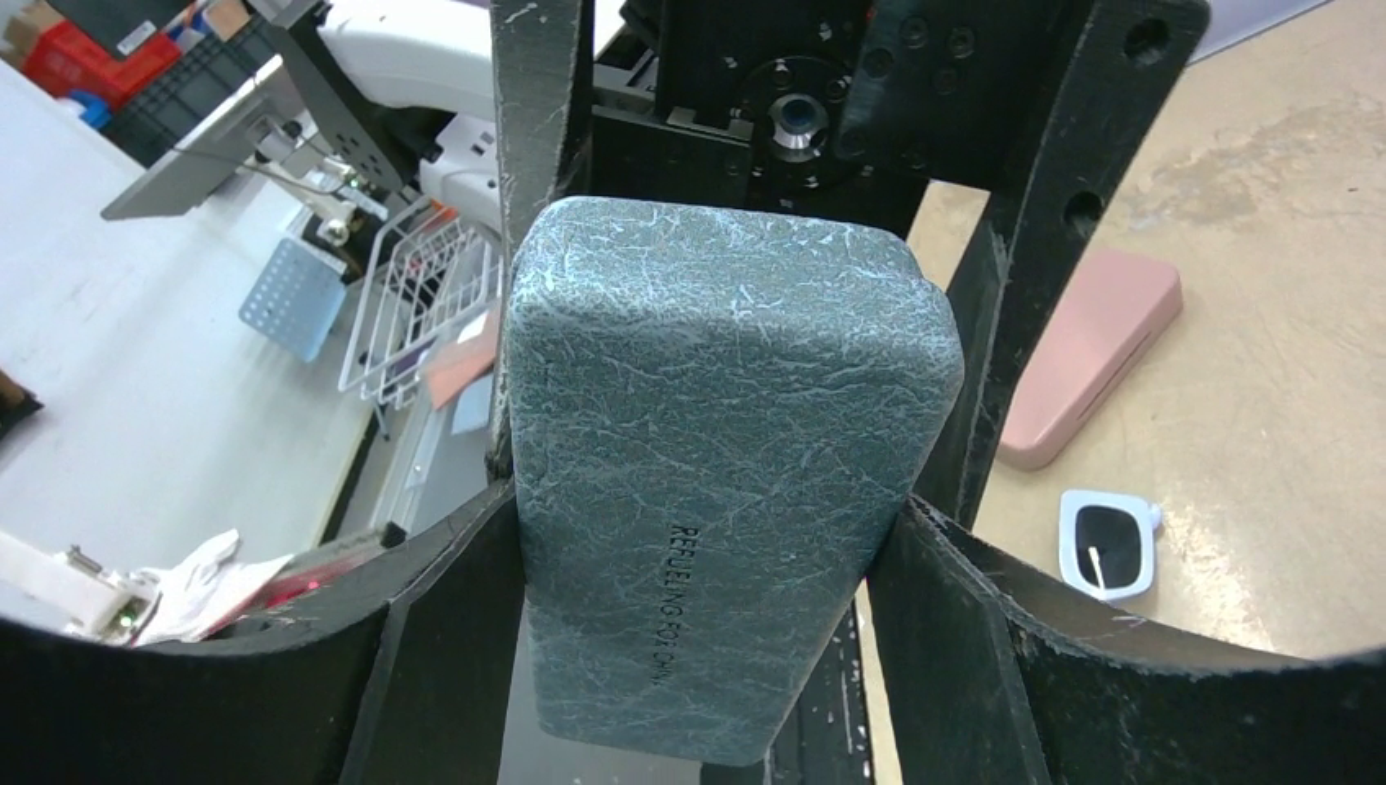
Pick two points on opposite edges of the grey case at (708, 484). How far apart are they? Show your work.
Real size ≈ 6.1 cm
Opposite edges: (516, 461), (899, 507)
Size in pixels = √((899 - 516)² + (507 - 461)²) = 386 px
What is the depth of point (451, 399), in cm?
87.7
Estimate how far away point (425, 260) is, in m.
1.367
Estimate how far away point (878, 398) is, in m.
0.101
